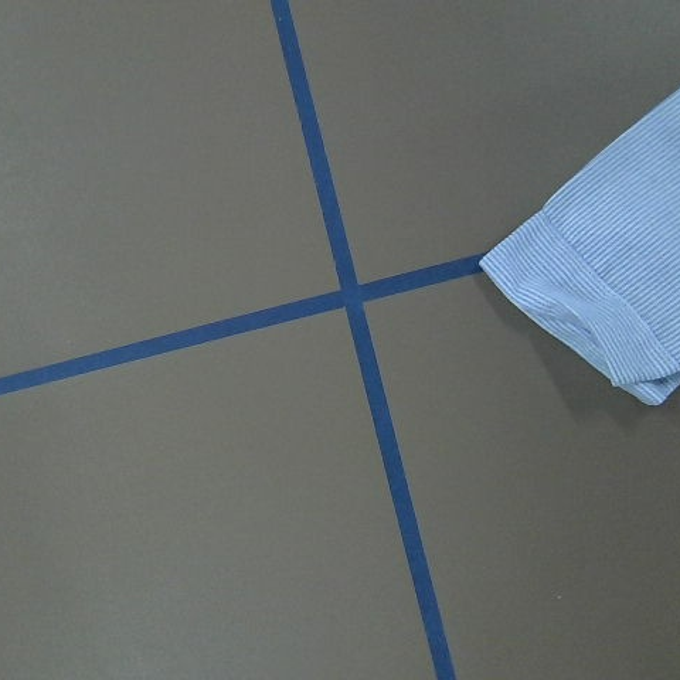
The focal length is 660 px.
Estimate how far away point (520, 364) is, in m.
0.351
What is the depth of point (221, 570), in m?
0.369
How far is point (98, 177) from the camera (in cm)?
38.7
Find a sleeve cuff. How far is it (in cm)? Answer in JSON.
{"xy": [536, 265], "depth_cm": 34.9}
